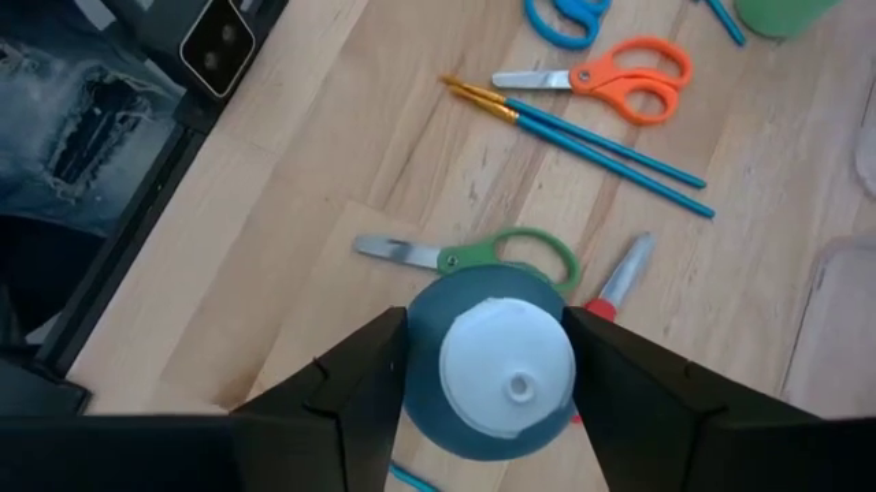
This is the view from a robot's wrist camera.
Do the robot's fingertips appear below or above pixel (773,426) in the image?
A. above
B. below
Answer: A
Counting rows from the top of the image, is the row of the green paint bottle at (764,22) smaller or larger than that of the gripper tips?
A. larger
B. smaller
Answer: B
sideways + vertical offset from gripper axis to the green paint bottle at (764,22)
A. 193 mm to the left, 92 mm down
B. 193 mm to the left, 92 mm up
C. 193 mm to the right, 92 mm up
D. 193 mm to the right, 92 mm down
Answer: C
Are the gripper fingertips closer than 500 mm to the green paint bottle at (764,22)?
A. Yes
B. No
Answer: A
